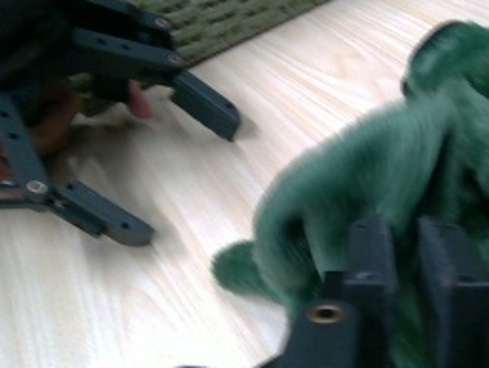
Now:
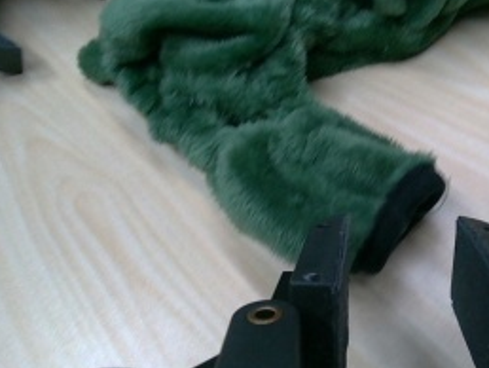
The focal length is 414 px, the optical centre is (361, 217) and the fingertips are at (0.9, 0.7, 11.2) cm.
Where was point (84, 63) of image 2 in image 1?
[222, 274]
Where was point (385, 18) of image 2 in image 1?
out of view
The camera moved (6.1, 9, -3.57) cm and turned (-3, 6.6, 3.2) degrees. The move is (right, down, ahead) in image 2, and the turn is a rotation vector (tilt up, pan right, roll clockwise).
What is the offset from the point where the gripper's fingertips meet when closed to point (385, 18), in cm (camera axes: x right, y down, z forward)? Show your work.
In image 1: out of view, so can't triangulate
Depth by eye ≈ 19.2 cm
Right of the camera = (x − centre x) × depth / focal length = (385 − 361) × 19.2 / 414 = 1.1 cm
Down from the camera = (y − centre y) × depth / focal length = (18 − 217) × 19.2 / 414 = -9.2 cm
From the fingertips = (right, down, depth) − fingertips = (1.1, -9.2, 19.2) − (0.9, 0.7, 11.2) = (0.2, -9.9, 8.0) cm
Would closing now pinch that exact spot? no
